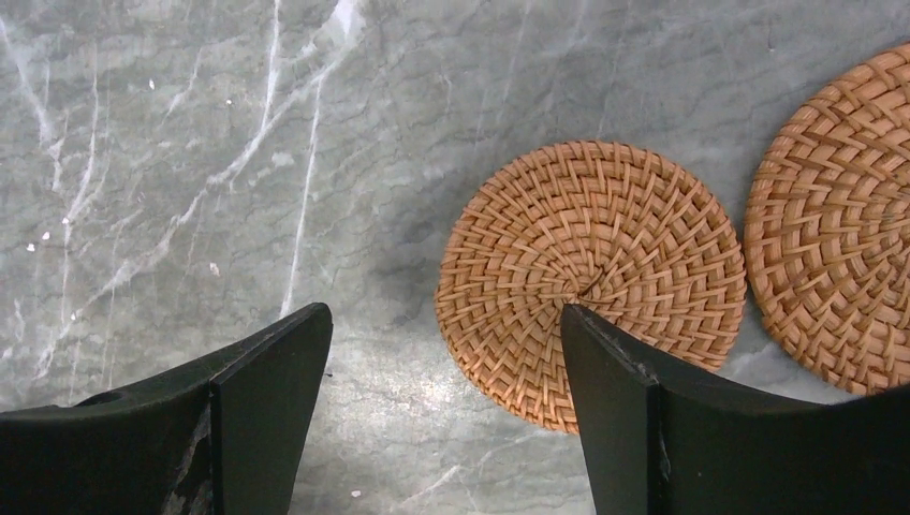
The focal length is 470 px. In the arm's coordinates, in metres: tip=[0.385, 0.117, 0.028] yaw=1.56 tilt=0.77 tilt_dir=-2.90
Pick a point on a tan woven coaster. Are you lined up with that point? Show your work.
Tan woven coaster: at (592, 227)
Where the gripper would land, going straight down: (458, 302)
Gap right in the picture: about 0.046 m
Gap up in the picture: about 0.027 m
Picture right, in the arm's axes = (cos(yaw), sin(yaw)) = (cos(1.56), sin(1.56)) = (0.011, 1.000)
Picture up, in the arm's axes = (-sin(yaw), cos(yaw)) = (-1.000, 0.011)
Move = gap right * picture right + gap up * picture up = 0.046 * (0.011, 1.000) + 0.027 * (-1.000, 0.011) = (-0.026, 0.046) m
Target = tip + move = (0.385, 0.117) + (-0.026, 0.046) = (0.359, 0.163) m
Length of the move = sqrt((-0.026)^2 + 0.046^2) = 0.053 m
Lined up (within 0.02 m)? 0.053 >= 0.02, so no
